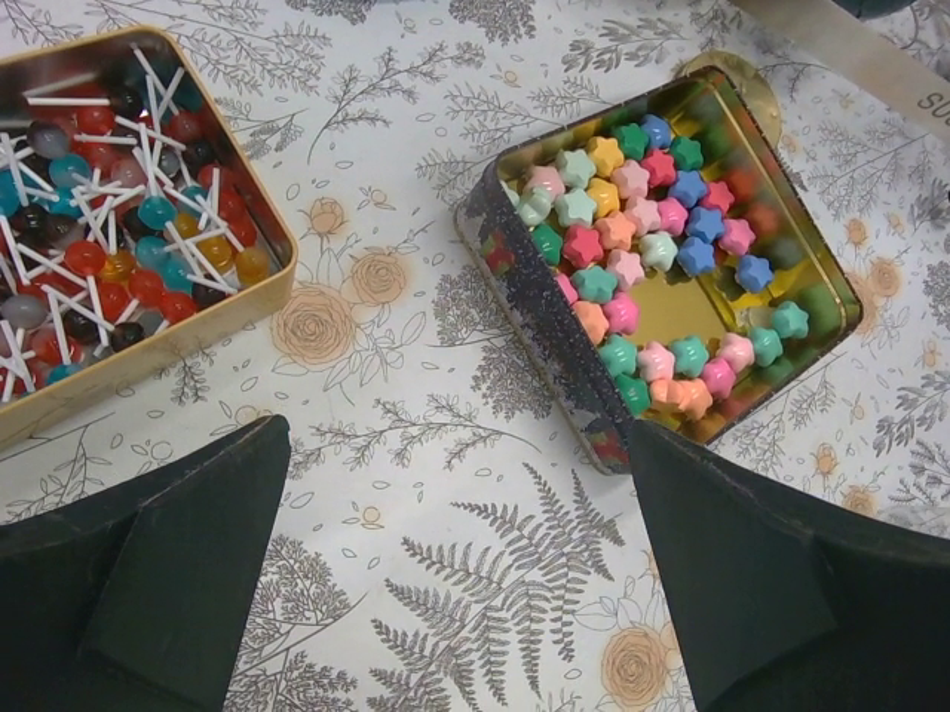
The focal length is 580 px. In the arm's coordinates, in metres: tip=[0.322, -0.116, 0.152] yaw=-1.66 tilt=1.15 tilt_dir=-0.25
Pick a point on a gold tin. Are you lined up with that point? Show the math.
Gold tin: at (74, 66)
Where the gripper would land if it went straight down: (362, 464)
Gap right in the picture ≈ -0.129 m
Gap up in the picture ≈ 0.151 m
Picture right, in the arm's axes = (cos(yaw), sin(yaw)) = (cos(-1.66), sin(-1.66)) = (-0.089, -0.996)
Picture up, in the arm's axes = (-sin(yaw), cos(yaw)) = (0.996, -0.089)
Move = gap right × picture right + gap up × picture up = -0.129 × (-0.089, -0.996) + 0.151 × (0.996, -0.089) = (0.162, 0.115) m
Goal = tip + move = (0.322, -0.116) + (0.162, 0.115) = (0.484, -0.001) m
Length of the move = √(0.162² + 0.115²) = 0.199 m
Lined up (within 0.02 m)? 0.199 ≥ 0.02, so no
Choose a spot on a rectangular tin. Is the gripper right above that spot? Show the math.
Rectangular tin: at (701, 104)
Where the gripper would land if it went straight down: (362, 464)
Gap right in the picture ≈ 0.183 m
Gap up in the picture ≈ 0.212 m
Picture right, in the arm's axes = (cos(yaw), sin(yaw)) = (cos(-1.66), sin(-1.66)) = (-0.089, -0.996)
Picture up, in the arm's axes = (-sin(yaw), cos(yaw)) = (0.996, -0.089)
Move = gap right × picture right + gap up × picture up = 0.183 × (-0.089, -0.996) + 0.212 × (0.996, -0.089) = (0.195, -0.201) m
Goal = tip + move = (0.322, -0.116) + (0.195, -0.201) = (0.517, -0.317) m
Length of the move = √(0.195² + (-0.201)²) = 0.280 m
Lined up (within 0.02 m)? 0.280 ≥ 0.02, so no
